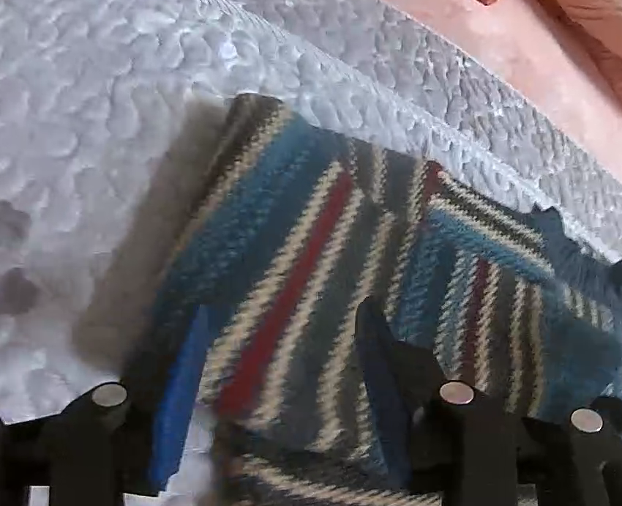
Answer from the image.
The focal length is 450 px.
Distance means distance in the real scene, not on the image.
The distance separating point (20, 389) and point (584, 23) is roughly 91.9 centimetres.
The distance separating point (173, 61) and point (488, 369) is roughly 26.1 centimetres.
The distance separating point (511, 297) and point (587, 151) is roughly 34.4 centimetres.
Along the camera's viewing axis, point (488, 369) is 23.2 centimetres out.
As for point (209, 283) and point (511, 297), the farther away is point (511, 297).
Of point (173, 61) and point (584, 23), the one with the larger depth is point (584, 23).
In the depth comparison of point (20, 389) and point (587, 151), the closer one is point (20, 389).
